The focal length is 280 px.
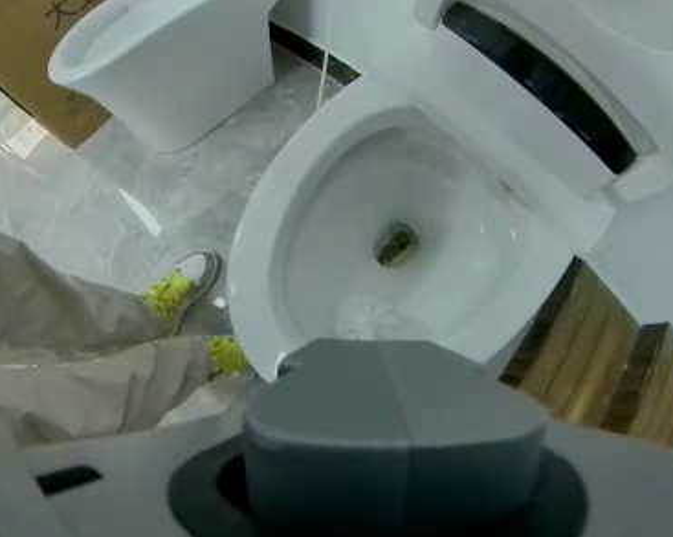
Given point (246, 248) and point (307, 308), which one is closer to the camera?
point (246, 248)

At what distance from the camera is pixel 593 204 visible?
28.1 centimetres

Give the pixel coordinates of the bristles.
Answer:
(360,319)

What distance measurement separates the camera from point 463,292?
0.447 meters

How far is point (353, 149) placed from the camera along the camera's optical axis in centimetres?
40.7

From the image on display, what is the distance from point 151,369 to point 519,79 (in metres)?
0.679

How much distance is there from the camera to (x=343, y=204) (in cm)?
47.1

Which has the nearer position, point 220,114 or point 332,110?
point 332,110

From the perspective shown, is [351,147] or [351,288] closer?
[351,147]

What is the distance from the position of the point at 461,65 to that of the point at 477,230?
27.9 centimetres

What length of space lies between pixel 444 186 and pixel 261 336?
405mm

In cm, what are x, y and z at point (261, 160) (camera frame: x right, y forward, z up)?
(-23.2, 80.3, 32.4)

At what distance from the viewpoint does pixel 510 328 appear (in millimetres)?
310

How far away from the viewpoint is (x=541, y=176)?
299 mm

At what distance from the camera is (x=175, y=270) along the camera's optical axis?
67.8 centimetres

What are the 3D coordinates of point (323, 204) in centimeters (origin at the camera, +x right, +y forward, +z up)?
(-2.2, 43.7, 10.2)

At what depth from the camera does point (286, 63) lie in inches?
34.58

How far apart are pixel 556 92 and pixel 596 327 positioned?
0.744 metres
